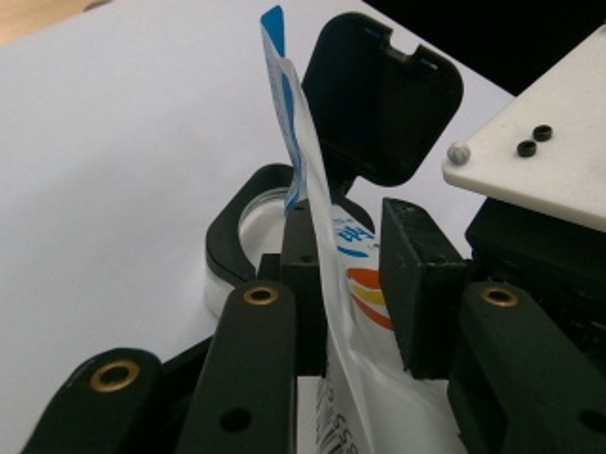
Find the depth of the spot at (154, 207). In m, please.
0.291 m
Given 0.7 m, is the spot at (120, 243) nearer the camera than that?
yes
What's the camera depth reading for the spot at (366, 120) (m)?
0.206 m
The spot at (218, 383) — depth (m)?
0.054 m
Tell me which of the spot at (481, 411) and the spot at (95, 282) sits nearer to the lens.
the spot at (481, 411)
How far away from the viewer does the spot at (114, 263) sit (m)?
0.264 m
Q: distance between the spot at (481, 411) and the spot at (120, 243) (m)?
0.255 m
